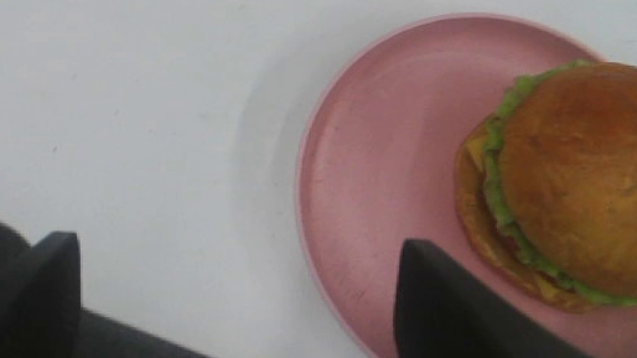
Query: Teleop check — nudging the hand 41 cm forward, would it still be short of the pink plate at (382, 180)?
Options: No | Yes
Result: No
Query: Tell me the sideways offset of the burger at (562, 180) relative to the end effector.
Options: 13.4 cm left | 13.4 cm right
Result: 13.4 cm right
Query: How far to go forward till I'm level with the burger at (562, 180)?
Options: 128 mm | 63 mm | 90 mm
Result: 128 mm
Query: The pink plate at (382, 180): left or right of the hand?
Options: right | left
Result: right
